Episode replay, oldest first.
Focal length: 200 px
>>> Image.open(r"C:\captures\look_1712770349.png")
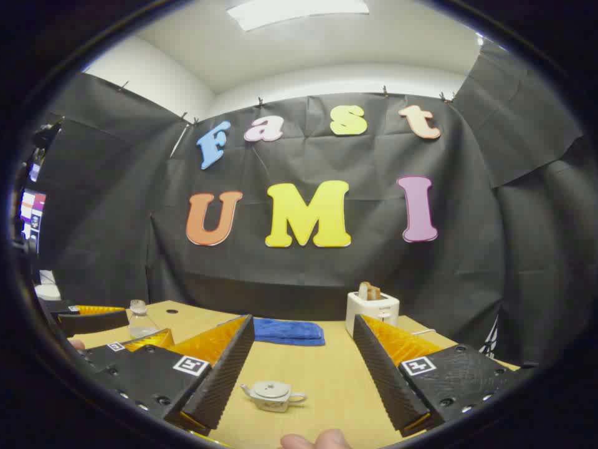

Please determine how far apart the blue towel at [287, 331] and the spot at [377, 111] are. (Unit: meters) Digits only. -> 1.280
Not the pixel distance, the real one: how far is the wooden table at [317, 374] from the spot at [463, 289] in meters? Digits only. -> 0.688
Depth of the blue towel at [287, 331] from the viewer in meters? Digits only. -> 0.572
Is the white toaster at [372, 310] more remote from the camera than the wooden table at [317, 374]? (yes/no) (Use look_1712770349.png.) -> yes
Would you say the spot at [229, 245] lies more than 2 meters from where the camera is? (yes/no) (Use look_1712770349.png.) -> no
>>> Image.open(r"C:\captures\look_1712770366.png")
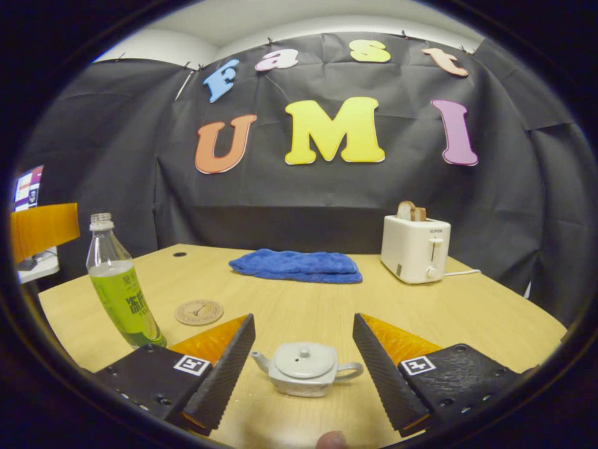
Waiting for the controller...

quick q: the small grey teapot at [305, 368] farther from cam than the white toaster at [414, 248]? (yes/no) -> no
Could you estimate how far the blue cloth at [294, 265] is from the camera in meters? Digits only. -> 0.528
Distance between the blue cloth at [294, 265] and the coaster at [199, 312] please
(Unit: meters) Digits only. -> 0.294
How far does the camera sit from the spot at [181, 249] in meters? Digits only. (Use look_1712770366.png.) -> 0.739
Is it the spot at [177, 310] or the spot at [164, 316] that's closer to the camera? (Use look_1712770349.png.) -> spot at [164, 316]
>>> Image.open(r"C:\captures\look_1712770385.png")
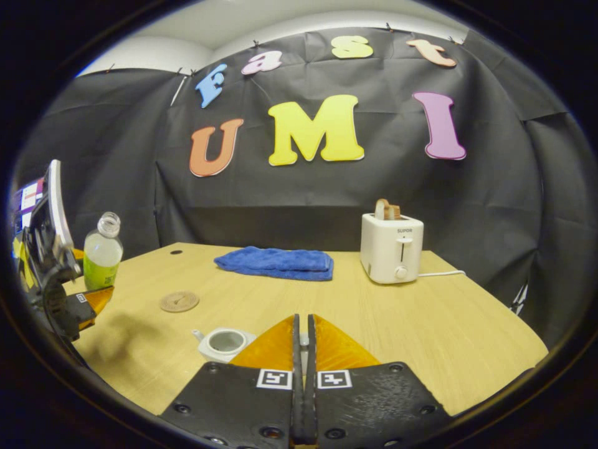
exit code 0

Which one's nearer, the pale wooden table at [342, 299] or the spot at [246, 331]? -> spot at [246, 331]
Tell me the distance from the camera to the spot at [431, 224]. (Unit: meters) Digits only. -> 0.559
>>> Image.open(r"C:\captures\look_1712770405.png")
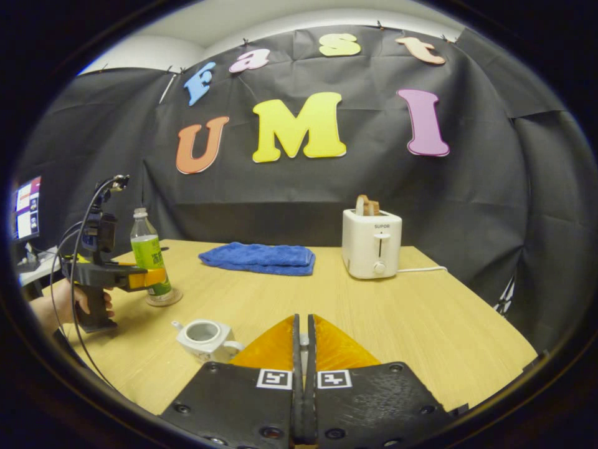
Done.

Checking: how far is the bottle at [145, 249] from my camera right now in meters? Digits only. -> 0.290
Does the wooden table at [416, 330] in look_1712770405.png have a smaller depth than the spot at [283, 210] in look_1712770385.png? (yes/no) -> yes
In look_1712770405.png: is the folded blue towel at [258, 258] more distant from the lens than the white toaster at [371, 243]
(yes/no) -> yes
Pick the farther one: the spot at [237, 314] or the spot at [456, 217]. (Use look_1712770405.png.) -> spot at [456, 217]
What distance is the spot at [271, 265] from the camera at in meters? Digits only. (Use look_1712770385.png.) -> 0.539
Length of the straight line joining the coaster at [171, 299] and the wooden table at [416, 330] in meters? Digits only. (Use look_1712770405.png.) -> 0.472
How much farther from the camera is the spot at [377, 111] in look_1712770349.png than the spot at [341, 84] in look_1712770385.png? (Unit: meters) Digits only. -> 0.313
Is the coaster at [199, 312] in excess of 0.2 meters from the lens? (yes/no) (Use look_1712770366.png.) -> yes
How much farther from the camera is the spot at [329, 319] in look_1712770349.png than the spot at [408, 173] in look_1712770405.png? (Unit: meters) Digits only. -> 0.161
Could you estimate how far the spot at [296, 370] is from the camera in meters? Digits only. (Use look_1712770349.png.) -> 0.354
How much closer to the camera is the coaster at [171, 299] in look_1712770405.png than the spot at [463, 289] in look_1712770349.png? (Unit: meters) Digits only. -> 0.228
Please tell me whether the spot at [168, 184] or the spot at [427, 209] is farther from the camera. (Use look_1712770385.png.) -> spot at [168, 184]
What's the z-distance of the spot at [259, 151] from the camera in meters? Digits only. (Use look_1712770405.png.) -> 0.705
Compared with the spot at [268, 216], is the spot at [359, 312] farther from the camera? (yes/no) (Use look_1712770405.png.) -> no
